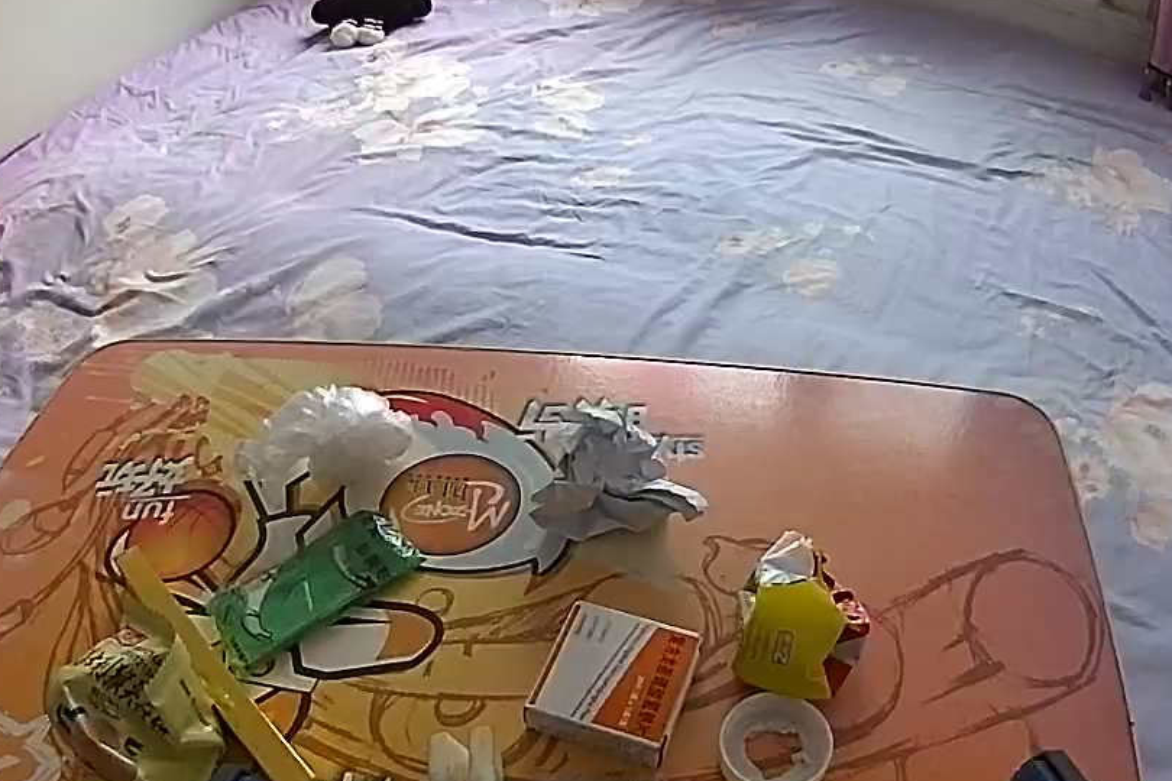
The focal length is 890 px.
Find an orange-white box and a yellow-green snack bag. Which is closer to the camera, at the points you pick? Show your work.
Orange-white box: at (617, 686), depth: about 30.9 cm
Yellow-green snack bag: at (132, 720), depth: about 27.9 cm
Comparison: 27.9 < 30.9
Answer: yellow-green snack bag
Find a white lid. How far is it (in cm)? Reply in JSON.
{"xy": [773, 744], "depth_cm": 31.2}
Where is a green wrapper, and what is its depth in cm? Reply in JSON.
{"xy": [311, 582], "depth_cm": 35.0}
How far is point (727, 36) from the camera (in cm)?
140.0
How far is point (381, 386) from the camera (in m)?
0.45
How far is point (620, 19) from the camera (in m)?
1.45
